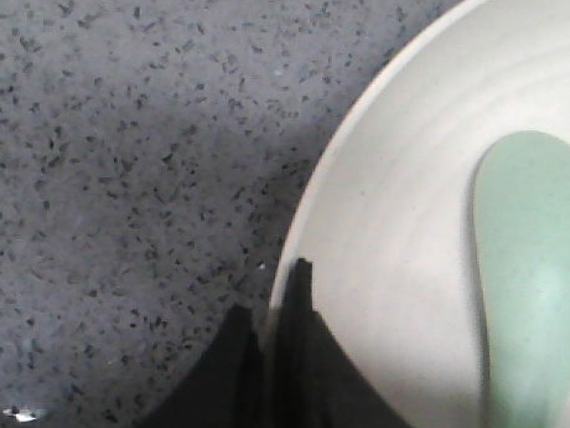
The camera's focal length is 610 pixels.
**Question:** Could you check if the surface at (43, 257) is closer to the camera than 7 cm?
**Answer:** No.

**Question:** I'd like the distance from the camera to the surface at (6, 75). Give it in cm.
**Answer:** 15.7

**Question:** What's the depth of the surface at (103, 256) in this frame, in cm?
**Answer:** 15.1

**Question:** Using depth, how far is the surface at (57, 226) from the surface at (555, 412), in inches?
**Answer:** 5.3

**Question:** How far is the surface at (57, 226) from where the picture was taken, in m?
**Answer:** 0.151

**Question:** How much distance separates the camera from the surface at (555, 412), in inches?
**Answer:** 6.1

